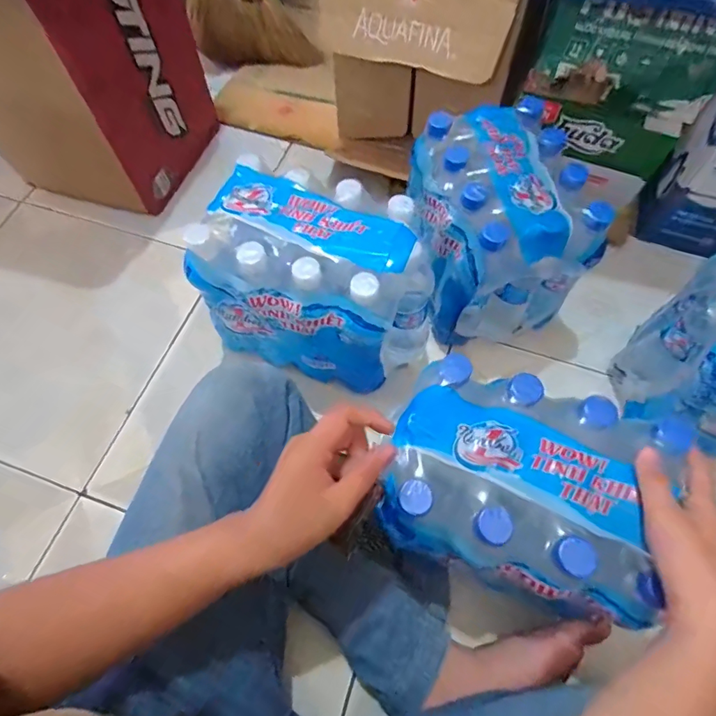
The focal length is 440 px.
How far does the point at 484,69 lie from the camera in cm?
60.3

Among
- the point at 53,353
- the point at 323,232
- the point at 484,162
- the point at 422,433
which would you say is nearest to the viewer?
the point at 422,433

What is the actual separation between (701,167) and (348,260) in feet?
1.780

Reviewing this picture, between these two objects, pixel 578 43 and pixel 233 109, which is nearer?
pixel 578 43

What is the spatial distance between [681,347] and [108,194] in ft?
3.555

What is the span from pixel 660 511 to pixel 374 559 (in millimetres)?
267

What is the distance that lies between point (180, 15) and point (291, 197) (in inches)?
17.62

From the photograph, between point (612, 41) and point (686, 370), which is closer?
point (686, 370)

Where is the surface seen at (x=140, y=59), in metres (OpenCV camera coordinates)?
(-0.317, -0.435, 0.643)

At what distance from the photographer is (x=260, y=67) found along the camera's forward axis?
906 millimetres

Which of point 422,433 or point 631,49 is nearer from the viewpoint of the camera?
point 422,433

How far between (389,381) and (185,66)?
2.036 feet

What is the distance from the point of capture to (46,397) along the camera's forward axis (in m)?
0.712

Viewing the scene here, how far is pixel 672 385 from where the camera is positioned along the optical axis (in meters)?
0.523

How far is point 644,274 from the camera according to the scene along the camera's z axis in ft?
2.652

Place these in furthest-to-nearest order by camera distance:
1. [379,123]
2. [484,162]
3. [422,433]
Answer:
[379,123], [484,162], [422,433]

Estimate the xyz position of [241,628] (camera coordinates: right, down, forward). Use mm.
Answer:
(-109, 252, 411)

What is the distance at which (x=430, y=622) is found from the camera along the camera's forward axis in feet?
1.517

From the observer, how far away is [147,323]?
78.4 centimetres

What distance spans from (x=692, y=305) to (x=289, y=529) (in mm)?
527

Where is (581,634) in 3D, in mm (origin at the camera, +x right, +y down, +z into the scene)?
(228, 282, 450)

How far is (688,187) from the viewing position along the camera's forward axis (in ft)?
2.097

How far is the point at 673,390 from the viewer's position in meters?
0.520
